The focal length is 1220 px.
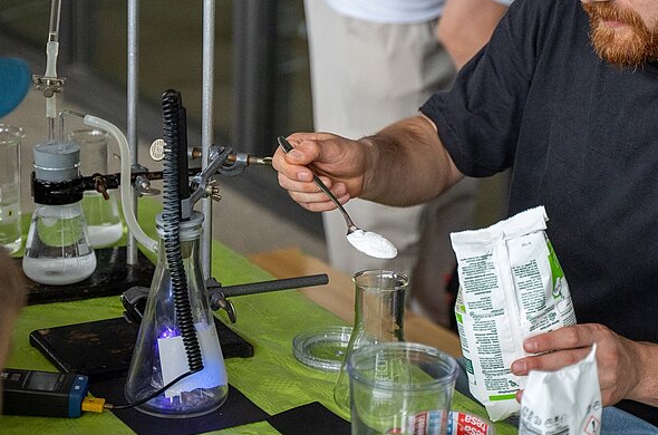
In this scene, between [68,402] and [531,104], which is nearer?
[68,402]

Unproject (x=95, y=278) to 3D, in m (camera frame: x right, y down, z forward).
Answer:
(-0.31, 0.08, 1.63)

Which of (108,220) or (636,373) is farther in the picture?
(108,220)

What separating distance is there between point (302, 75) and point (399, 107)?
1.03 metres

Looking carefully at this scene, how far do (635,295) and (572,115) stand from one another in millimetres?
261

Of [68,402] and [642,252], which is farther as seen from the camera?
[642,252]

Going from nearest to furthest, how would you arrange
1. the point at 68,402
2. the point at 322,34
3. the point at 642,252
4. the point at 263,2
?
1. the point at 68,402
2. the point at 642,252
3. the point at 322,34
4. the point at 263,2

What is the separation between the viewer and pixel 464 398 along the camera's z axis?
140cm

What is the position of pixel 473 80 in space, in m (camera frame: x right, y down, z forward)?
(0.22, -0.21, 1.84)

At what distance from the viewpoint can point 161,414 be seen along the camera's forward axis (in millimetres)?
1311

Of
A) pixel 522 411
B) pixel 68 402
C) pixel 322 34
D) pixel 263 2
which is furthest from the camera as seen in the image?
pixel 263 2

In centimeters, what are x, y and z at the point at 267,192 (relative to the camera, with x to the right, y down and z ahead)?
(-19, -8, 380)

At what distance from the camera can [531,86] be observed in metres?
1.76

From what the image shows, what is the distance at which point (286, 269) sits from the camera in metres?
2.33

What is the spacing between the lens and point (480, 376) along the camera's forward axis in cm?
131

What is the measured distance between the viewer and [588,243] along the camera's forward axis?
1.67m

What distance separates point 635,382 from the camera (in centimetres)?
143

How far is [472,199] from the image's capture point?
290cm

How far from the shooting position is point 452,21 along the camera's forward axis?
2.35m

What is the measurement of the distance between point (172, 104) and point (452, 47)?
122 cm

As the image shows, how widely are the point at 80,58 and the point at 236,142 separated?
103 cm

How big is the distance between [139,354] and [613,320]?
673mm

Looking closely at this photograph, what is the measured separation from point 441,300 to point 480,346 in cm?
163
